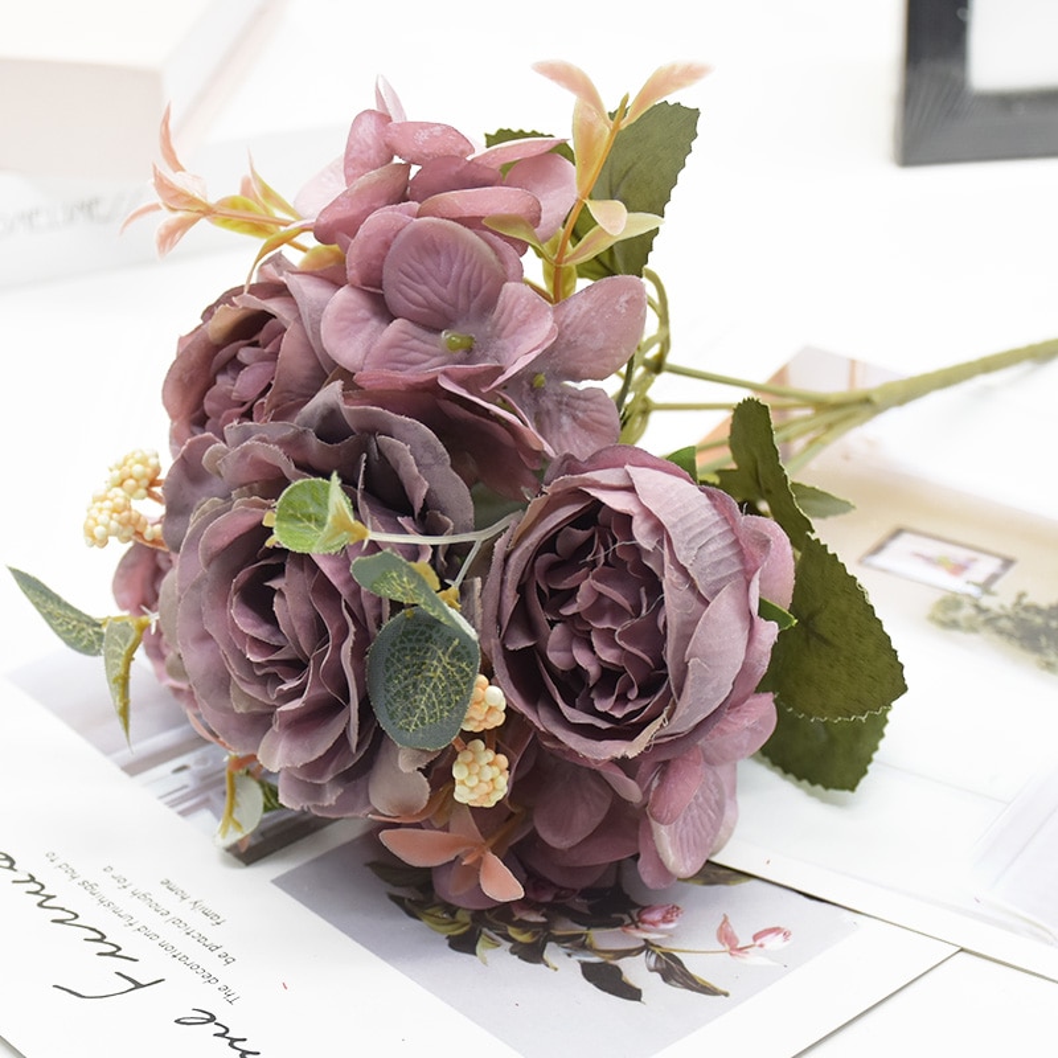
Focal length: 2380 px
> i need the depth for the green leaf at pixel (832, 646)
Answer in a sentence.
From the viewpoint of this photo, the green leaf at pixel (832, 646) is 48.3 cm away.
> Guess how far the pink sprout leaf at pixel (199, 205) is from the lens. Answer in a sentence.
Judging by eye, the pink sprout leaf at pixel (199, 205) is 49.4 cm from the camera.
> Measure the straight-line distance from the green leaf at pixel (832, 646) to the pink sprout leaf at pixel (199, 205). Answer in a sentence.
The direct distance between the green leaf at pixel (832, 646) and the pink sprout leaf at pixel (199, 205) works out to 15.9 cm.
